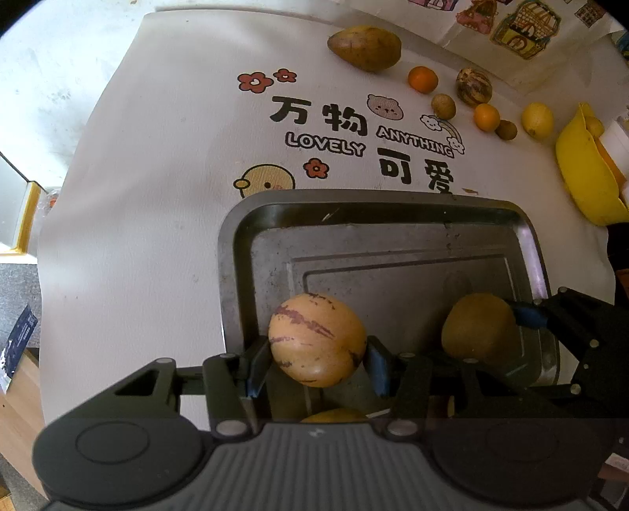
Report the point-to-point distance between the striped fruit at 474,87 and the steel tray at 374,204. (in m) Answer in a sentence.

Between the striped fruit at 474,87 and the steel tray at 374,204, the distance is 0.230 meters.

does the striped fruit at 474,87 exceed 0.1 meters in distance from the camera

Yes

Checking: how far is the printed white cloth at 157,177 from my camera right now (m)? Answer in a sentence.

Seen from the camera, the printed white cloth at 157,177 lies at a depth of 0.177 meters.

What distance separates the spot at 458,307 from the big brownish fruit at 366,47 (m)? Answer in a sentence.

The spot at 458,307 and the big brownish fruit at 366,47 are 0.247 meters apart.

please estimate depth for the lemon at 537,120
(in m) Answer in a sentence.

The z-distance from the camera to the lemon at 537,120 is 0.290 meters.

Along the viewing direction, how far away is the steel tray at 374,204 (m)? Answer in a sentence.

The image puts the steel tray at 374,204 at a depth of 0.201 meters.

